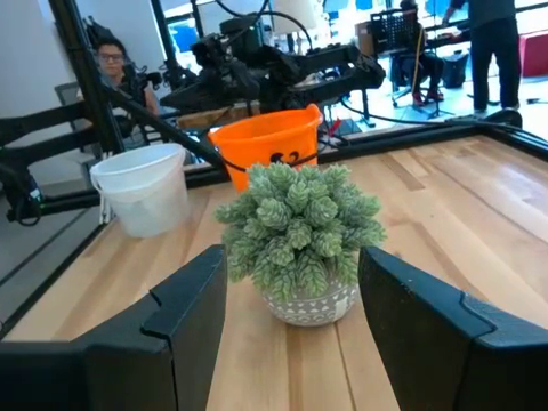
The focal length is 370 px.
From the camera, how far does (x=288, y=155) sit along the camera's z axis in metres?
0.497

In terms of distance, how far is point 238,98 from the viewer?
0.589 meters

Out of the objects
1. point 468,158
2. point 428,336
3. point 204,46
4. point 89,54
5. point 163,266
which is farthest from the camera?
point 89,54

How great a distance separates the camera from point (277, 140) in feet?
1.577

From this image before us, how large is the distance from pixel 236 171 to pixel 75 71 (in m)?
0.398

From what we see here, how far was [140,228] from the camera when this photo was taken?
1.937 feet

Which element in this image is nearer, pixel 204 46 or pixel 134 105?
pixel 204 46

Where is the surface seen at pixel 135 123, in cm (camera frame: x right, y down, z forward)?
(-31.5, -18.6, 83.3)

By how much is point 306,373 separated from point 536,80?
17.158 ft

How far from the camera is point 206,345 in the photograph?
78 mm

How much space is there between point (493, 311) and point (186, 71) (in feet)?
1.959

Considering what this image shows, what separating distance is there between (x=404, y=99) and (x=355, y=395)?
15.104ft

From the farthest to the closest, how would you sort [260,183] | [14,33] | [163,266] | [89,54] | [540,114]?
1. [14,33]
2. [540,114]
3. [89,54]
4. [163,266]
5. [260,183]

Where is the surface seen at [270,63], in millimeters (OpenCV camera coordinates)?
(-8, -258, 670)

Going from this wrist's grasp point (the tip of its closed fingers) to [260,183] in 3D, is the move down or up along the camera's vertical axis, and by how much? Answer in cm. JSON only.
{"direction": "up", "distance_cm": 3.6}

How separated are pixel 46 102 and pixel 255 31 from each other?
157.55 inches

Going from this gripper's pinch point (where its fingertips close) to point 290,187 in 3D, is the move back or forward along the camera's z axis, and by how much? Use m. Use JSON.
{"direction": "forward", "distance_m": 0.182}

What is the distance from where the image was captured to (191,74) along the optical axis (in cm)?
59.1

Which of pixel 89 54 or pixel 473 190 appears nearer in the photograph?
pixel 473 190

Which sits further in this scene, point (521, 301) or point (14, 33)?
point (14, 33)

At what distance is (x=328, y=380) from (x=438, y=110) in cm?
398.6

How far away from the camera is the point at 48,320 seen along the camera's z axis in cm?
43.4

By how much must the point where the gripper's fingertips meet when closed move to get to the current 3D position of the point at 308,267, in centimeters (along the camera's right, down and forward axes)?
(1.7, 2.8, 16.7)

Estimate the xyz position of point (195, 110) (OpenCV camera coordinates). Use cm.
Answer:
(-12.9, -15.8, 60.8)

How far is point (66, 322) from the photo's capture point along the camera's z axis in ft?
1.381

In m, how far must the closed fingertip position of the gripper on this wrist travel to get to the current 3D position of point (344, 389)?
0.183

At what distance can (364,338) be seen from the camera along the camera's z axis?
293mm
